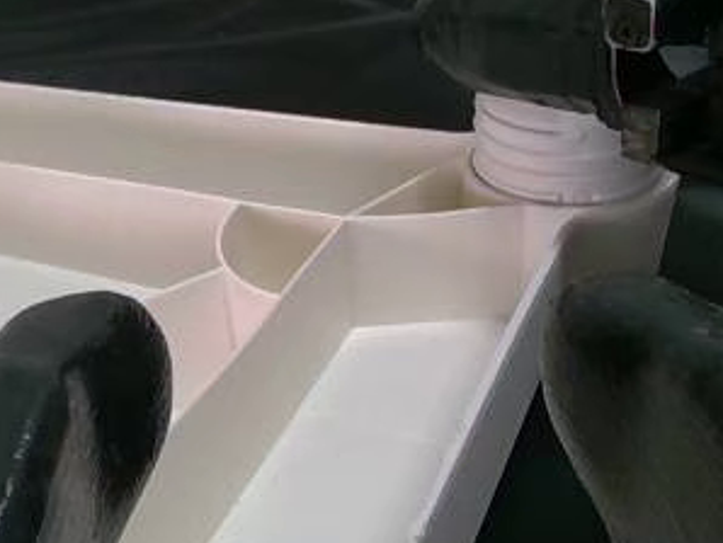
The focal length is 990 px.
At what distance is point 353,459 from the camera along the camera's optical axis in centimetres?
21.3

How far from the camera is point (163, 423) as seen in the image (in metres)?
0.100

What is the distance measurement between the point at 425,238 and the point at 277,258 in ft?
0.126

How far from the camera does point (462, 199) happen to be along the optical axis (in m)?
0.257

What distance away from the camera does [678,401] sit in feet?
0.251

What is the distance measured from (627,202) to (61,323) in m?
0.178

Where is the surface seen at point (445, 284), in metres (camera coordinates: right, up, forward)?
(0.020, -0.003, 0.248)

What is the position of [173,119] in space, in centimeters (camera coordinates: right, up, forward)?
(-5.5, 4.4, 28.5)

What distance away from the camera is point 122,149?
11.69 inches

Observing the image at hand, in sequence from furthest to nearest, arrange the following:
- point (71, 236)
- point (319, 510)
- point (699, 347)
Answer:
point (71, 236) > point (319, 510) > point (699, 347)

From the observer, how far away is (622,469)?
0.089 metres

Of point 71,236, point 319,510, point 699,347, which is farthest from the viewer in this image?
point 71,236

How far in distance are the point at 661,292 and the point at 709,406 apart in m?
0.022

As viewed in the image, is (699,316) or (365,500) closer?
(699,316)

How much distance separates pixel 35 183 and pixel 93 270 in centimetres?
3.1

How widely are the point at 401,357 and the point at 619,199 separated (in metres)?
0.064

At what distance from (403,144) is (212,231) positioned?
0.182ft

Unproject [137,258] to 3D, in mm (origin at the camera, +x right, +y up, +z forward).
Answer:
(-63, 4, 273)

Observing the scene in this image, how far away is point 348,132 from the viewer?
0.877 feet

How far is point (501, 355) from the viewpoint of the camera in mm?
197

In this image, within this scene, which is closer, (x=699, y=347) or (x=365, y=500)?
(x=699, y=347)

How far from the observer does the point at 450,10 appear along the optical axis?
0.228 m

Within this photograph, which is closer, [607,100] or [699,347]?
[699,347]
